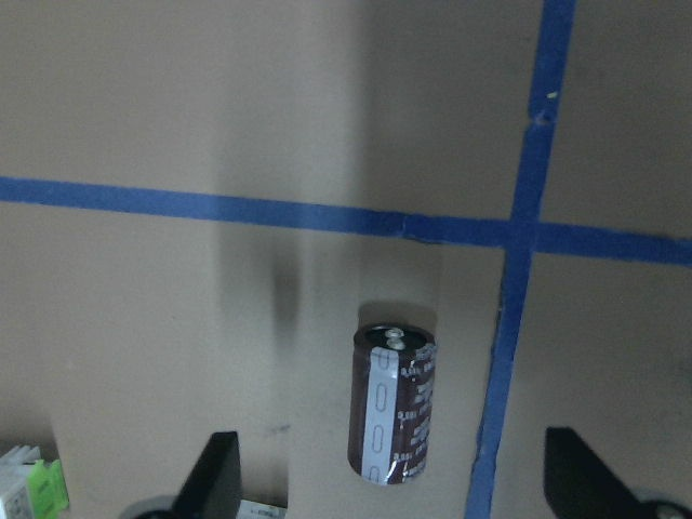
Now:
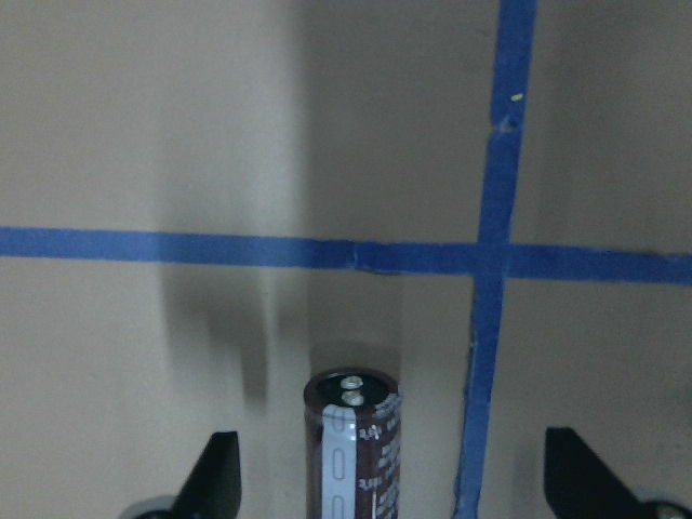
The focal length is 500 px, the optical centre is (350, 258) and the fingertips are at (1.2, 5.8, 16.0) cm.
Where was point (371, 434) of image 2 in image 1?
[411, 372]
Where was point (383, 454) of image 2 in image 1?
[419, 392]
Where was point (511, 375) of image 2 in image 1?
[533, 339]
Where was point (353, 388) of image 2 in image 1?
[395, 337]
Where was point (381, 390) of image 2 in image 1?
[419, 340]
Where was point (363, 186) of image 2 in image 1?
[413, 165]
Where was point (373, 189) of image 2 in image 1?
[422, 169]
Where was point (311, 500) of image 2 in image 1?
[355, 427]
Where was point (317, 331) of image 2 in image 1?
[366, 290]
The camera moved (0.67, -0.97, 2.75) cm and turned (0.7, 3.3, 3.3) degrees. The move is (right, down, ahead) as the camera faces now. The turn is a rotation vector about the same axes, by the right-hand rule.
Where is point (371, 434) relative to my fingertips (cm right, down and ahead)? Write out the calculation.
Match in image 1: (411, 372)
Lens distortion: small
With the camera's turn undone = (411, 372) rotated by (-0.7, -3.3, -3.3) degrees = (389, 375)
Shift in y = 375 - 434 = -59 px
Pixels from centre = 375 - 258 = 117 px
Depth = (focal length · move down - pixels from centre · move ahead) / shift = (500 · (-0.97) - 117 · 2.75) / (-59) = (-485 - 321.75) / (-59) = -806.75 / (-59) = 13.7 cm
Right of the camera = (x - centre x) · depth / focal length = (371 - 350) · 13.7 / 500 = 0.6 cm
Down from the camera = (y - centre y) · depth / focal length = (434 - 258) · 13.7 / 500 = 4.8 cm
Offset = (right, down, depth) - fingertips = (0.6, 4.8, 13.7) - (1.2, 5.8, 16.0) = (-0.6, -1.0, -2.3) cm
Between the fingers? maybe
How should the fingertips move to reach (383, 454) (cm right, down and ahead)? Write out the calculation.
Match in image 1: (419, 392)
Lens distortion: small
With the camera's turn undone = (419, 392) rotated by (-0.7, -3.3, -3.3) degrees = (398, 394)
Shift in y = 394 - 454 = -60 px
Pixels from centre = 394 - 258 = 136 px
Depth = (focal length · move down - pixels from centre · move ahead) / shift = (500 · (-0.97) - 136 · 2.75) / (-60) = (-485 - 374) / (-60) = -859 / (-60) = 14.3 cm
Right of the camera = (x - centre x) · depth / focal length = (383 - 350) · 14.3 / 500 = 0.9 cm
Down from the camera = (y - centre y) · depth / focal length = (454 - 258) · 14.3 / 500 = 5.6 cm
Offset = (right, down, depth) - fingertips = (0.9, 5.6, 14.3) - (1.2, 5.8, 16.0) = (-0.3, -0.2, -1.7) cm
Between the fingers? yes
